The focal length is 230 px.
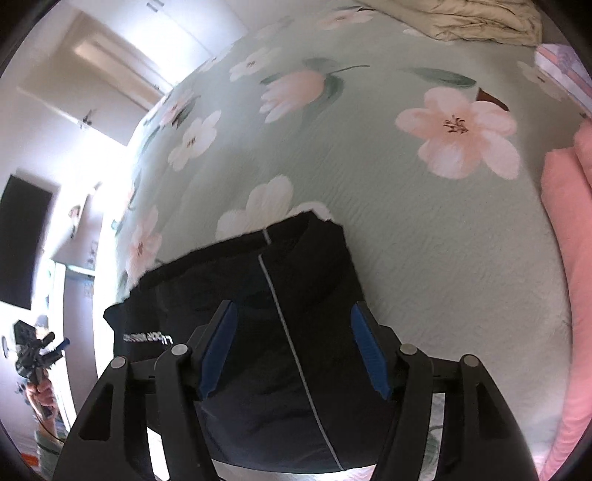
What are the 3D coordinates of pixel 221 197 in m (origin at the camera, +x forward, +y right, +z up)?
(0.418, -0.138, 0.095)

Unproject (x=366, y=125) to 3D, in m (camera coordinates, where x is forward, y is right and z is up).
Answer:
(0.320, 0.120, 0.198)

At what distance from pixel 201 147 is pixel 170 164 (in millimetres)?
141

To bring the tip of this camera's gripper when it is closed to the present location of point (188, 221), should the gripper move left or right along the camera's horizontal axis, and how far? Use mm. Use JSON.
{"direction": "left", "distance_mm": 223}

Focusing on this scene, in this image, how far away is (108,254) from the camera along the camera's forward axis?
673 millimetres

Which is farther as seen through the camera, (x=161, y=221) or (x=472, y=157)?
(x=161, y=221)

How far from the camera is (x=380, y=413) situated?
186mm

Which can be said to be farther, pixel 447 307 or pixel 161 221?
pixel 161 221

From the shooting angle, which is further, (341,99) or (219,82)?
(219,82)

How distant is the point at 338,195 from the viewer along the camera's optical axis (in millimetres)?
309

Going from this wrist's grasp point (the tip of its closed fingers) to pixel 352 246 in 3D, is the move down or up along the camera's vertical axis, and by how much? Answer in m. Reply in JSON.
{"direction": "up", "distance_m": 0.037}

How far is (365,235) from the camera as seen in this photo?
279mm

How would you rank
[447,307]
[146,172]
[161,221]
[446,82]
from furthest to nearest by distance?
[146,172] > [161,221] > [446,82] > [447,307]

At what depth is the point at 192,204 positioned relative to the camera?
1.501ft

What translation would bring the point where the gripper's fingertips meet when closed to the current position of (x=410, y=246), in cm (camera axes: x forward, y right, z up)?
(12.0, 14.1, 3.7)

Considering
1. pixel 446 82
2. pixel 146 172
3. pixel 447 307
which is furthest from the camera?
pixel 146 172

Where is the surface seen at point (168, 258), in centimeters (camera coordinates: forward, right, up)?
(44.9, -27.2, -2.6)

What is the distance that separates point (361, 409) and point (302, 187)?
31.2cm

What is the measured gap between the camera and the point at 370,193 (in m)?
0.289

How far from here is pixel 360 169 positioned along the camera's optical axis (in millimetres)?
304

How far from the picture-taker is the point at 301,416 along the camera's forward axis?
217 mm

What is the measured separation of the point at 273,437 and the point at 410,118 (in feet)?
1.662

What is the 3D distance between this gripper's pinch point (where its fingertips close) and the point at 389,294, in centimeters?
16.3

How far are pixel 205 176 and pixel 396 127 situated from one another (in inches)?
15.64

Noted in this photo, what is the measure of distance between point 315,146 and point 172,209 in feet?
1.199

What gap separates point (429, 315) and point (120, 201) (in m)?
1.053

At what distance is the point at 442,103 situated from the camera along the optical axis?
267 millimetres
